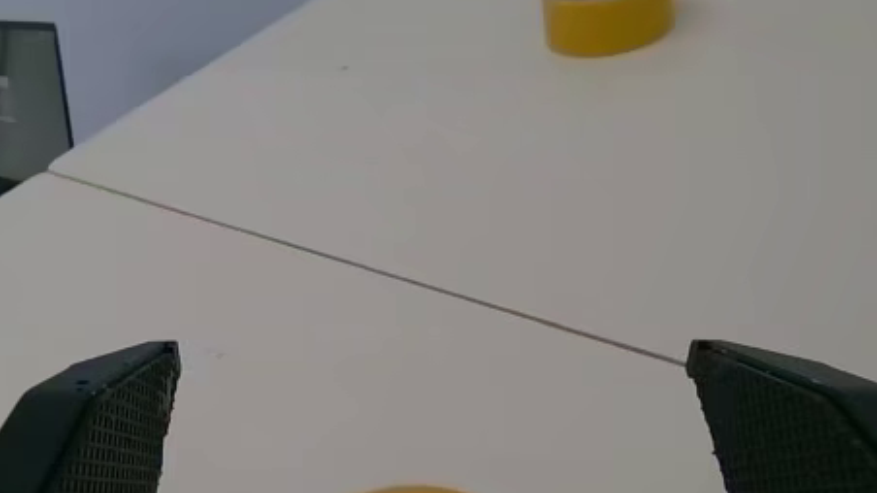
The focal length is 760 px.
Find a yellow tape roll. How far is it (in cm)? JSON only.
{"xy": [612, 2], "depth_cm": 44.7}
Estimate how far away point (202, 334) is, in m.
0.37
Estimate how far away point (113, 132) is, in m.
0.62
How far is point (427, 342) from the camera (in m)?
0.32
